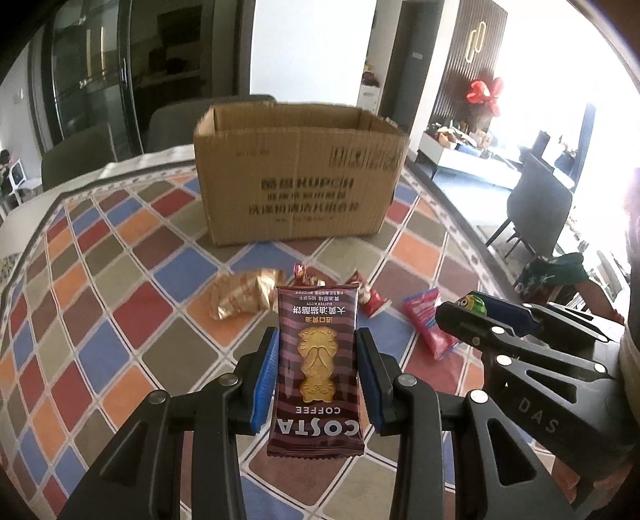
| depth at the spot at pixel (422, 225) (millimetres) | 382 |
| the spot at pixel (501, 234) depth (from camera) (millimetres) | 1703 |
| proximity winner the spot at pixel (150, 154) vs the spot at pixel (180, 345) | spot at pixel (180, 345) |
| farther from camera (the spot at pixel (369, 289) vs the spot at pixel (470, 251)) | spot at pixel (470, 251) |
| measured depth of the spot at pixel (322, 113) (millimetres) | 313 |
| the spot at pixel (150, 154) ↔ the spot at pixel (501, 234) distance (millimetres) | 2397 |
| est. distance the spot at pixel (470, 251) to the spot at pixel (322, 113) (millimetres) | 326 |
